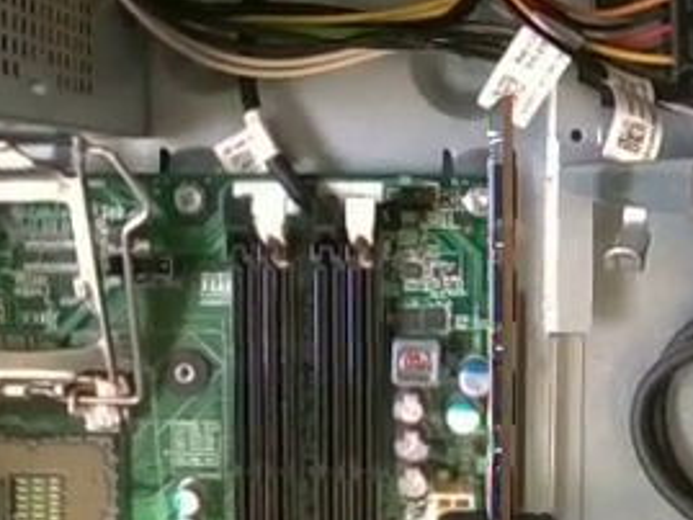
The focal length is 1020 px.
Query: i need the depth for the processor socket located at column 19, row 503
Measure in millimetres.
Result: approximately 265 millimetres
Query: In the actual world, the processor socket located at column 19, row 503 is how far from the spot at column 552, row 137? Measure in millimetres.
Result: approximately 163 millimetres
Query: What's the distance to the spot at column 668, row 140 from the camera position? Measure in millimetres.
Result: approximately 220 millimetres
Query: At what distance from the camera does the spot at column 586, row 505 appear? Measure in millimetres.
Result: approximately 269 millimetres
Query: Estimate depth: the spot at column 678, row 371. Measure in millimetres.
Result: approximately 256 millimetres
Query: How far is the spot at column 552, row 428 from me, looking through this camera? Measure in millimetres.
Result: approximately 265 millimetres
Query: Distance of the spot at column 137, row 24 from the lens? Measure in millimetres.
Result: approximately 256 millimetres
Query: How far back from the lens is the spot at column 552, row 137? Measure in millimetres.
Result: approximately 253 millimetres
